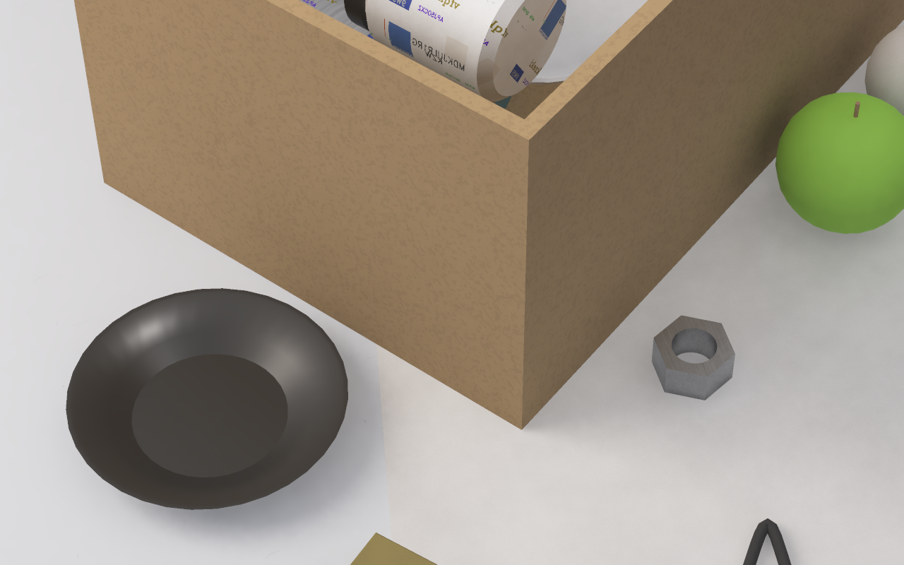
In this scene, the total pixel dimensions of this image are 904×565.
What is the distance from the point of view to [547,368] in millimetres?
1293

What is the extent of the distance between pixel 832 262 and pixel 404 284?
0.843ft

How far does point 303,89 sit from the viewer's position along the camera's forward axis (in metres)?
1.23

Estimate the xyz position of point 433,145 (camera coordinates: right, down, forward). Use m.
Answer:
(-0.009, -0.067, 1.190)

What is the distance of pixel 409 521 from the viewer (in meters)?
1.27

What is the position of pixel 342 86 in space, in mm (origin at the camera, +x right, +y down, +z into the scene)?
(-54, -96, 1207)

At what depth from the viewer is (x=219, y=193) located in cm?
134.8

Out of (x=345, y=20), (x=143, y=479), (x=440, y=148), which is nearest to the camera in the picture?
(x=440, y=148)

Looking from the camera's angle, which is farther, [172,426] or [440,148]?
[172,426]

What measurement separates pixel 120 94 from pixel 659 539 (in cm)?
38.3

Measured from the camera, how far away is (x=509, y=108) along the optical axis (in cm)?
145.8

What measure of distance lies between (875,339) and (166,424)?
388 millimetres

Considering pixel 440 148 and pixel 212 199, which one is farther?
pixel 212 199

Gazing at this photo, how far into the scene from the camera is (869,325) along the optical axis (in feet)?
4.43

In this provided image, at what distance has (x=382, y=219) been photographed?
49.63 inches

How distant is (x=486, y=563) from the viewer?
124.8 centimetres

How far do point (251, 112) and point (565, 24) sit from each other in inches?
8.12
